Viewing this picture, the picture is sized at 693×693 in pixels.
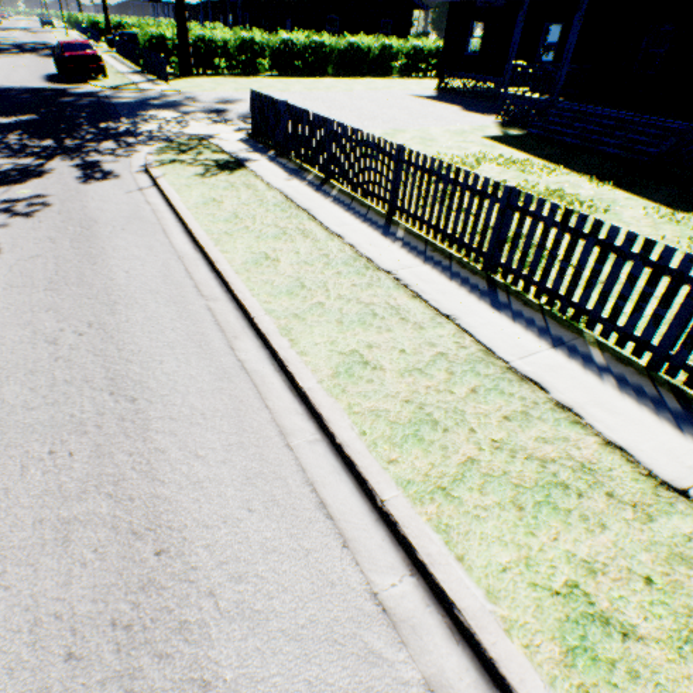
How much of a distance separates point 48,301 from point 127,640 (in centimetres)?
421

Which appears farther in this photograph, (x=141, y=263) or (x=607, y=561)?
(x=141, y=263)

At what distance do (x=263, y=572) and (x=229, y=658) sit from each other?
0.50 m

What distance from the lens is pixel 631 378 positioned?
4797 millimetres

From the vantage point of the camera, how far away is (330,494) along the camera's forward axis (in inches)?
136

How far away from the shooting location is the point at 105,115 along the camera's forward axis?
14.7 m

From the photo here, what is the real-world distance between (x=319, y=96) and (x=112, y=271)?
19.7 metres

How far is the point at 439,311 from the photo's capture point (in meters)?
5.59

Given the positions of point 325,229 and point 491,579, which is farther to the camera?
point 325,229

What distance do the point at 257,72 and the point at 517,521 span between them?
113ft

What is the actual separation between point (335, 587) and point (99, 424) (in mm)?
2381

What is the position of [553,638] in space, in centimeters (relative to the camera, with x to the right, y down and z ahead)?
(117, 165, 269)

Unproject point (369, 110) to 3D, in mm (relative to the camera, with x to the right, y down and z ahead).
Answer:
(923, -10111, 19094)

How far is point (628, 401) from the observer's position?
450 cm

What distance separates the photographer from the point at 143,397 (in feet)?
13.4

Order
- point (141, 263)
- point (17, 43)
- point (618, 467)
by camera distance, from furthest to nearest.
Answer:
1. point (17, 43)
2. point (141, 263)
3. point (618, 467)

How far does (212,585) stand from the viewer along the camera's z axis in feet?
9.26

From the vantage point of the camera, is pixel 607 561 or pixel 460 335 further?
pixel 460 335

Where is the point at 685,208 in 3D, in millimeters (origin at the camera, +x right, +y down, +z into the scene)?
(7405, -3063, 10296)

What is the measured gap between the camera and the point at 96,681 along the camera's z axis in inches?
93.1

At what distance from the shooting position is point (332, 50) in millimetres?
30427

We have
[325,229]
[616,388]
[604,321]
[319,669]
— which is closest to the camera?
[319,669]

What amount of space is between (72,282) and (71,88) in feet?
63.7
